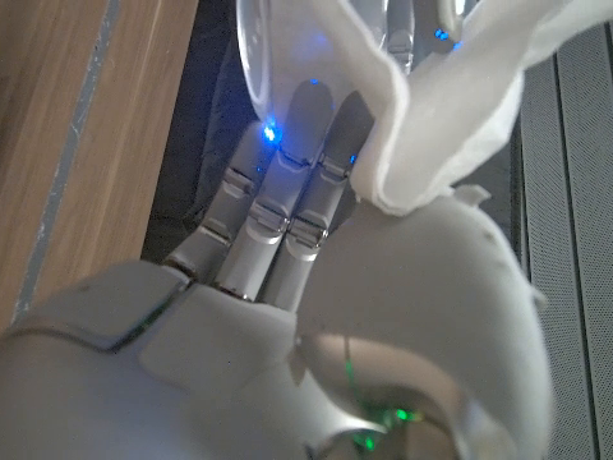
distance from camera to the surface at (556, 174)? Answer in inches.
54.8
what is distance between the surface at (47, 360) and the surface at (597, 405)
Answer in inches.
63.3
Estimate the camera's range to the surface at (51, 122). Answer in inches.
9.2
